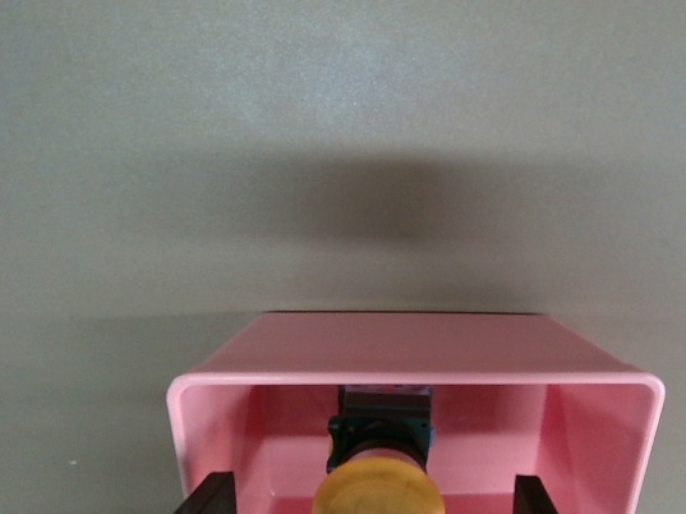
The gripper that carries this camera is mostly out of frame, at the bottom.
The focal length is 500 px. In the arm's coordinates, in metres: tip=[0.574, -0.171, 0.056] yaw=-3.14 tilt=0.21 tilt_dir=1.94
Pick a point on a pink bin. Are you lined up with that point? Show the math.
Pink bin: pixel (532, 402)
Going straight down, the gripper lands at: (379, 488)
Error right in the image: about 0.070 m
Error up in the image: about -0.002 m
Image right, in the arm's axes = (cos(yaw), sin(yaw)) = (cos(-3.14), sin(-3.14)) = (-1.000, -0.002)
Image up, in the arm's axes = (-sin(yaw), cos(yaw)) = (0.002, -1.000)
Move = error right * image right + error up * image up = 0.070 * (-1.000, -0.002) + (-0.002) * (0.002, -1.000) = (-0.070, 0.002) m
New position = tip + move = (0.574, -0.171) + (-0.070, 0.002) = (0.504, -0.169) m
Distance to move = sqrt((-0.070)^2 + 0.002^2) = 0.070 m
Lined up (within 0.02 m)? 0.070 >= 0.02, so no
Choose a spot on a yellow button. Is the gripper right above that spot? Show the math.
Yellow button: pixel (378, 510)
Going straight down, the gripper lands at: (379, 488)
Error right in the image: about -0.001 m
Error up in the image: about 0.011 m (as if seen from straight overhead; perspective puts the point's pixel below the landing spot)
Image right, in the arm's axes = (cos(yaw), sin(yaw)) = (cos(-3.14), sin(-3.14)) = (-1.000, -0.002)
Image up, in the arm's axes = (-sin(yaw), cos(yaw)) = (0.002, -1.000)
Move = error right * image right + error up * image up = -0.001 * (-1.000, -0.002) + 0.011 * (0.002, -1.000) = (0.001, -0.011) m
New position = tip + move = (0.574, -0.171) + (0.001, -0.011) = (0.575, -0.182) m
Distance to move = sqrt(0.001^2 + (-0.011)^2) = 0.011 m
Lined up (within 0.02 m)? 0.011 < 0.02, so yes
